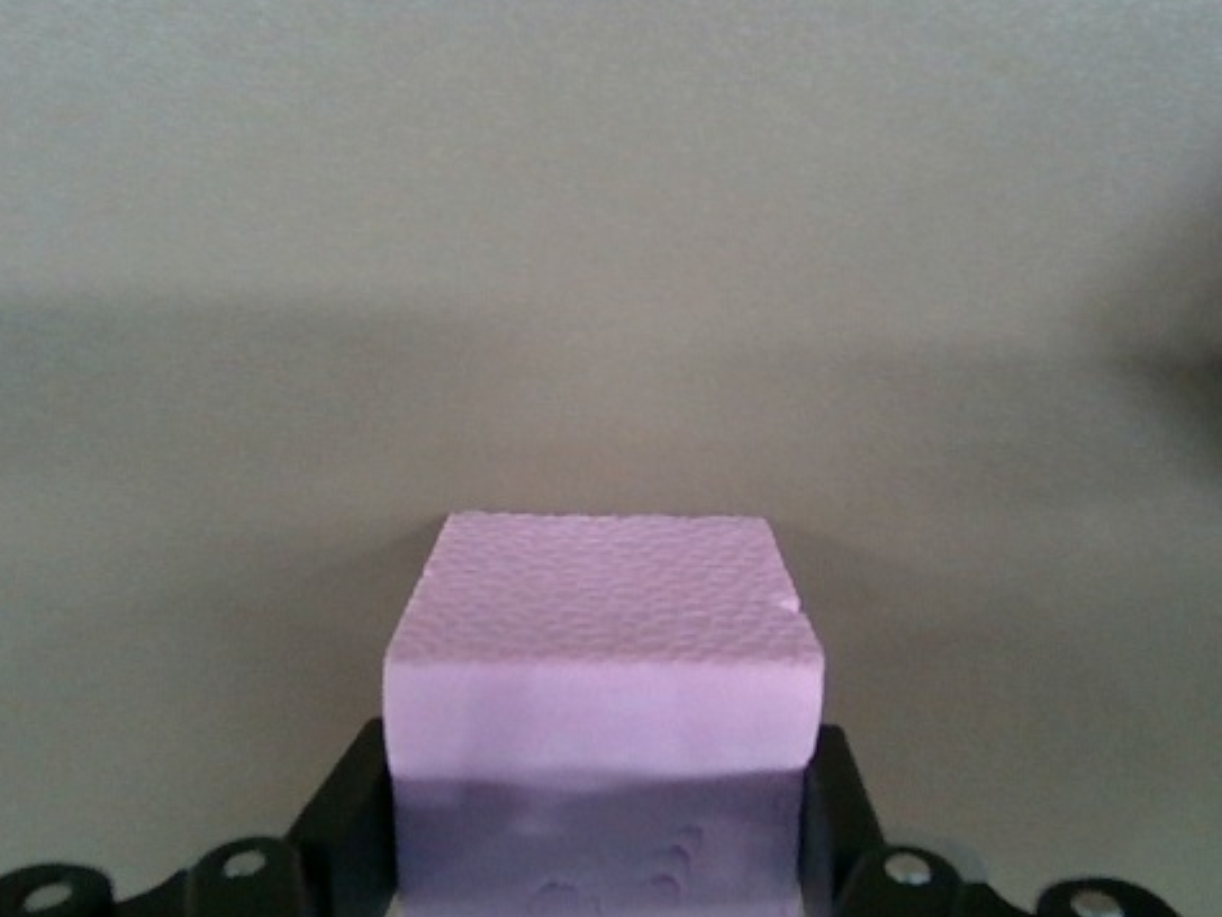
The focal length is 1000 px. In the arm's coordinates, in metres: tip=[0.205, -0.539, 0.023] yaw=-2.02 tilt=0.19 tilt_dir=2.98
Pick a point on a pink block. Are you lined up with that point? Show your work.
Pink block: pixel (602, 702)
Where the gripper would land: (605, 801)
Gap right in the image ≈ 0.001 m
Gap up in the image ≈ 0.032 m
Image right, in the arm's axes = (cos(yaw), sin(yaw)) = (cos(-2.02), sin(-2.02)) = (-0.434, -0.901)
Image up, in the arm's axes = (-sin(yaw), cos(yaw)) = (0.901, -0.434)
Move = gap right × image right + gap up × image up = 0.001 × (-0.434, -0.901) + 0.032 × (0.901, -0.434) = (0.028, -0.015) m
Goal = tip + move = (0.205, -0.539) + (0.028, -0.015) = (0.233, -0.554) m
Length of the move = √(0.028² + (-0.015)²) = 0.032 m
Lined up (within 0.02 m)? 0.032 ≥ 0.02, so no
